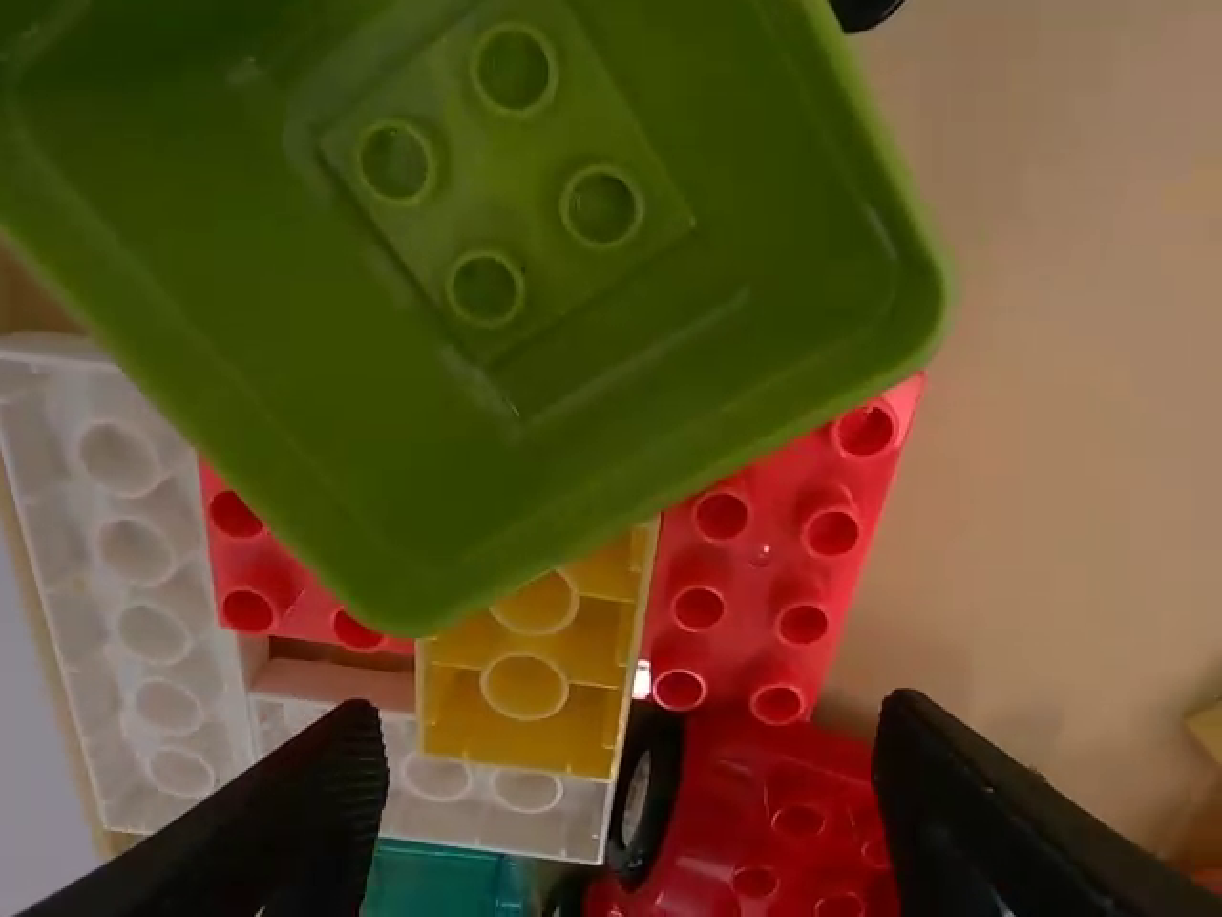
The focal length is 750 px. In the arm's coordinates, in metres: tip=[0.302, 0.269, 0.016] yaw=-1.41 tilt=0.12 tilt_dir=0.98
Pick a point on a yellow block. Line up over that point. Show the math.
Yellow block: pixel (524, 686)
Where the gripper would land: (640, 660)
Offset right in the image ≈ -0.018 m
Offset up in the image ≈ -0.006 m
Image right, in the arm's axes = (cos(yaw), sin(yaw)) = (cos(-1.41), sin(-1.41)) = (0.160, -0.987)
Image up, in the arm's axes = (-sin(yaw), cos(yaw)) = (0.987, 0.160)
Move = offset right · image right + offset up · image up = -0.018 · (0.160, -0.987) + (-0.006) · (0.987, 0.160) = (-0.009, 0.017) m
Goal = tip + move = (0.302, 0.269) + (-0.009, 0.017) = (0.293, 0.286) m
Length of the move = √((-0.009)² + 0.017²) = 0.019 m
Already lined up (within 0.02 m)? 0.019 < 0.02, so yes
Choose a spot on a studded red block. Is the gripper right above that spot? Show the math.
Studded red block: pixel (760, 554)
Where the gripper would land: (640, 660)
Offset right in the image ≈ 0.017 m
Offset up in the image ≈ 0.011 m
Image right, in the arm's axes = (cos(yaw), sin(yaw)) = (cos(-1.41), sin(-1.41)) = (0.160, -0.987)
Image up, in the arm's axes = (-sin(yaw), cos(yaw)) = (0.987, 0.160)
Move = offset right · image right + offset up · image up = 0.017 · (0.160, -0.987) + 0.011 · (0.987, 0.160) = (0.014, -0.015) m
Goal = tip + move = (0.302, 0.269) + (0.014, -0.015) = (0.316, 0.254) m
Length of the move = √(0.014² + (-0.015)²) = 0.021 m
Lined up (within 0.02 m)? 0.021 ≥ 0.02, so no
